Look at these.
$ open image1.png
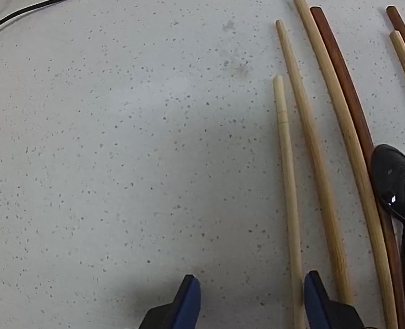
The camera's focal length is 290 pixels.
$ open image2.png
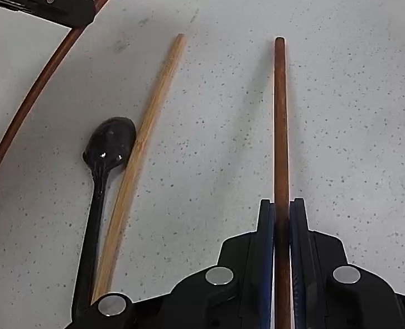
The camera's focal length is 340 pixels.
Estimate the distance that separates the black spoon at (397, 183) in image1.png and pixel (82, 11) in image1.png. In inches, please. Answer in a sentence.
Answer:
It's about 9 in.
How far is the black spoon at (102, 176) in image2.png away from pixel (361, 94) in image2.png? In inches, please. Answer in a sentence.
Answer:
That's roughly 6 in.
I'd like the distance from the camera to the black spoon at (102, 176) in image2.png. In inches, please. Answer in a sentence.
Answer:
The depth is 7 in.
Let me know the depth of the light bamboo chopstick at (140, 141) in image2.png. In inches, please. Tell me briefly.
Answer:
Somewhere near 8 in.
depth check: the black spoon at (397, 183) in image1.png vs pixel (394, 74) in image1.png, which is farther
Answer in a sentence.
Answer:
My answer is pixel (394, 74) in image1.png.
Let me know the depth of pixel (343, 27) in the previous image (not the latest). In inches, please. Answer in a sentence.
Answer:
It's about 6 in away.
